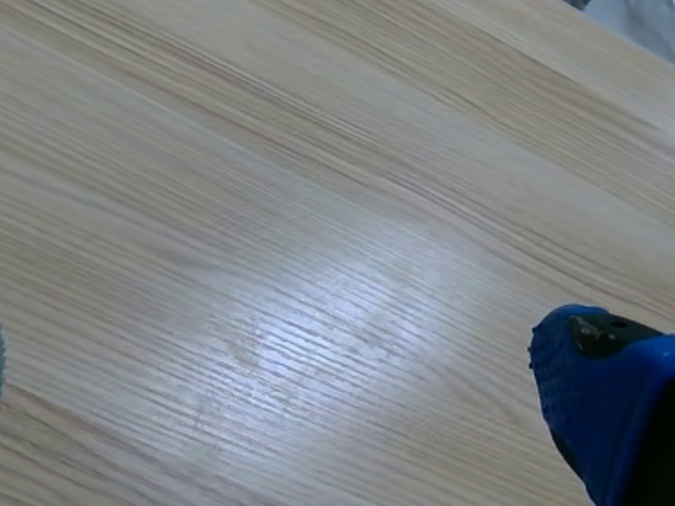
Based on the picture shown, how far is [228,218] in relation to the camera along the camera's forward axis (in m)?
0.327

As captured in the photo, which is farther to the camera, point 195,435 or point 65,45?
point 65,45

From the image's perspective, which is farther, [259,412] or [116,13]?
[116,13]

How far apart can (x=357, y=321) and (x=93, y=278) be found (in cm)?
11.8

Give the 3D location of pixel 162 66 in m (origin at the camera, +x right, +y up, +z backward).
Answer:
(-0.088, 0.093, -0.357)

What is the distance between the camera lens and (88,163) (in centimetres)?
31.6

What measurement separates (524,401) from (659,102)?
270mm

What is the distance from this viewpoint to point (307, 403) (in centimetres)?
29.7

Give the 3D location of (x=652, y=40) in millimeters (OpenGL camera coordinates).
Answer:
(825, 555, -1869)

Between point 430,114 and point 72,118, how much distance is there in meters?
0.195

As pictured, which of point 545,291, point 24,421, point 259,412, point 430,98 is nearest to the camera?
point 24,421

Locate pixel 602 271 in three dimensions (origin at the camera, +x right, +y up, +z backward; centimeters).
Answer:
(15.1, -1.1, -39.7)

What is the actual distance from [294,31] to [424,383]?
212 millimetres

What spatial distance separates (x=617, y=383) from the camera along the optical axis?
9.4 cm

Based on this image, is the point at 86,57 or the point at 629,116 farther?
the point at 629,116

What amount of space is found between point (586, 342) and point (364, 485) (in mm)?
206

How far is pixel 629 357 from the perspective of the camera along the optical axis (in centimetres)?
9.2

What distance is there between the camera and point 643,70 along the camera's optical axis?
0.504 meters

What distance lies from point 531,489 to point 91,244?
0.225 m

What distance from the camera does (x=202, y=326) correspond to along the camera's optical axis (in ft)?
0.974

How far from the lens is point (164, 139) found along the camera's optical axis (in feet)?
1.103

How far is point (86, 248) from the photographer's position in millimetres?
295

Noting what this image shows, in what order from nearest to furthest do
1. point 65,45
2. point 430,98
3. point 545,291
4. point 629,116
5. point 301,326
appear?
point 301,326 < point 65,45 < point 545,291 < point 430,98 < point 629,116
